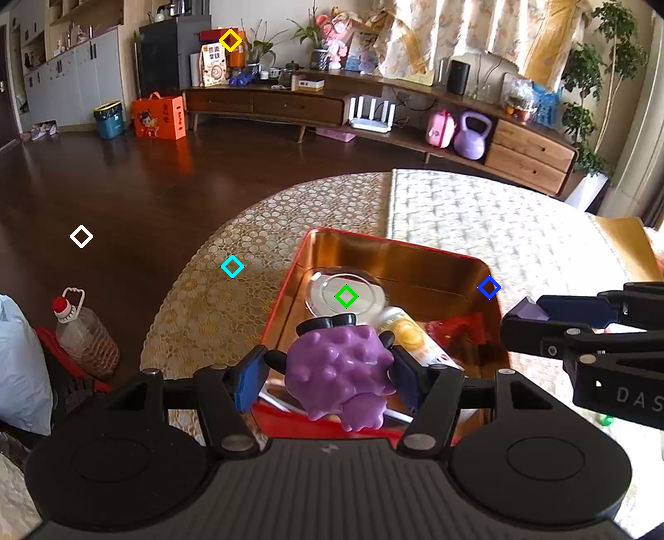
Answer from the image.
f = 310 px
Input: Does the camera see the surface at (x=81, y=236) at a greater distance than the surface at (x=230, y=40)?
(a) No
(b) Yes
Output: a
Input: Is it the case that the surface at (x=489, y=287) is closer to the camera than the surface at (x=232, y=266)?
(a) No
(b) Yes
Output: b
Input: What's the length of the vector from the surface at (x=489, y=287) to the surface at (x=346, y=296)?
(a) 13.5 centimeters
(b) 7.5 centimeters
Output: a
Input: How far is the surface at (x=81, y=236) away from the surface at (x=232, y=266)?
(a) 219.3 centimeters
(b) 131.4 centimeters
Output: b
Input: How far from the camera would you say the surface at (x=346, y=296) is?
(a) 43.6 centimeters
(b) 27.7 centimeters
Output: b
